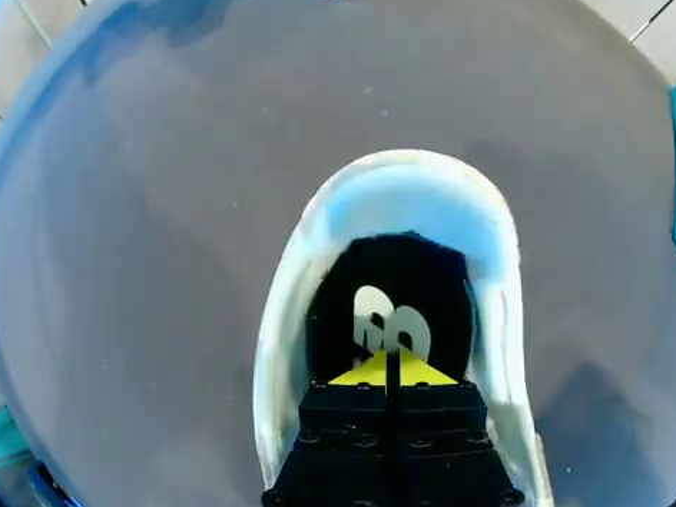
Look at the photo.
Taking depth into account, pixel (252,52) and pixel (477,149) are 19.3 cm apart.
Taking depth into account, pixel (225,63) and pixel (428,383) are 25.7 cm apart.
Pixel (252,52) sits 20.1 cm from the camera.
The depth of pixel (477,149) is 17.8 cm.
In camera coordinates, pixel (595,152) has a depth of 17.5 cm.
The range from the camera to pixel (529,43) is 19.6 cm.
